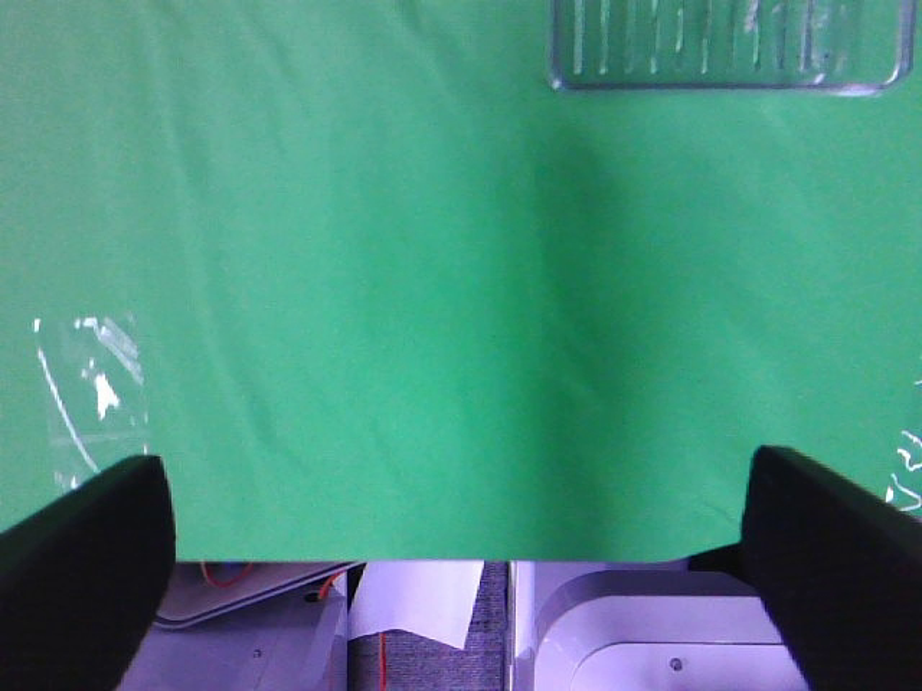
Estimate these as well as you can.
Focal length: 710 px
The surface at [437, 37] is 0.000 m above the work surface.
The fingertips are 0.213 m off the work surface.
